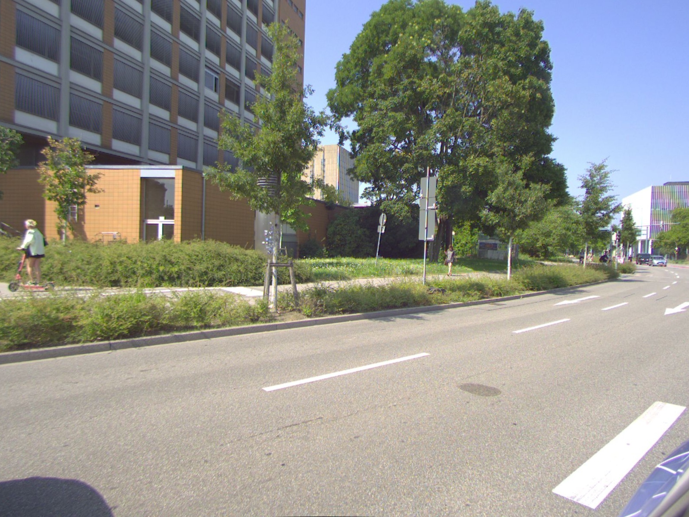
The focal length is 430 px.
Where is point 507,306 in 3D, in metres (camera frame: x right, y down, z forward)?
(4.78, 1.36, 12.82)

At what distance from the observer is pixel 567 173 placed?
28718 mm

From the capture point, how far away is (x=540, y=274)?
18.9 meters

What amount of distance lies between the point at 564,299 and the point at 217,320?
1206cm

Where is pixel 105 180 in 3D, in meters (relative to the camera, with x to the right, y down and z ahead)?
(-12.61, -3.94, 22.03)

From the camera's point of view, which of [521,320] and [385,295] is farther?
[385,295]

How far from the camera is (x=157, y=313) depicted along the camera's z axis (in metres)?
7.28

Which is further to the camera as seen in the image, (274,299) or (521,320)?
(521,320)

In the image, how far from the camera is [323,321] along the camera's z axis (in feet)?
30.2

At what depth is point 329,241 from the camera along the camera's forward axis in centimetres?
3688

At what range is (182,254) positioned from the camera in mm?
14067

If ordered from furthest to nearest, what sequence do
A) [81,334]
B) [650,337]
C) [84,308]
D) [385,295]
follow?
[385,295] > [650,337] > [84,308] > [81,334]

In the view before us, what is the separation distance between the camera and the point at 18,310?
6.32m

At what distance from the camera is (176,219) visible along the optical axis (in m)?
21.1

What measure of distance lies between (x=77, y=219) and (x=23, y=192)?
4042 millimetres

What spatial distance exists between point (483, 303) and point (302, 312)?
6.79 meters

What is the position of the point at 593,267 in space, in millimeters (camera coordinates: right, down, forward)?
(13764, 472, 24266)

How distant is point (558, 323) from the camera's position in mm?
9827

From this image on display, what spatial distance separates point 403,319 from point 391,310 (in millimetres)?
861

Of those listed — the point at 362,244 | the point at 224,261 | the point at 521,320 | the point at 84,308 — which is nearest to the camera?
the point at 84,308

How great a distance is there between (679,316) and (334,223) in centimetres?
2737

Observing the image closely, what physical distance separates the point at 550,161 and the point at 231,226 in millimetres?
20857

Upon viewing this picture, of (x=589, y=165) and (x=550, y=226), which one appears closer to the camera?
(x=589, y=165)
